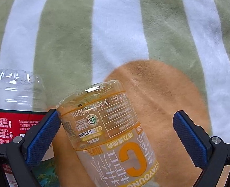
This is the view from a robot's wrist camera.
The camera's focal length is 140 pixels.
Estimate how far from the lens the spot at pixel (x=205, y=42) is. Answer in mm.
~150 millimetres
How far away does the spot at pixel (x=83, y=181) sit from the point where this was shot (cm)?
~12.6 centimetres
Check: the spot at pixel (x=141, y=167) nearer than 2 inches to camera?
no
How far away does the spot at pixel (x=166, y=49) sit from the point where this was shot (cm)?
~15.0 centimetres
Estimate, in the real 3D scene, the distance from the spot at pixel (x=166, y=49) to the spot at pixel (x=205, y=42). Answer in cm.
~6.6 centimetres
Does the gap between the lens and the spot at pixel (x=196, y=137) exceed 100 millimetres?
no
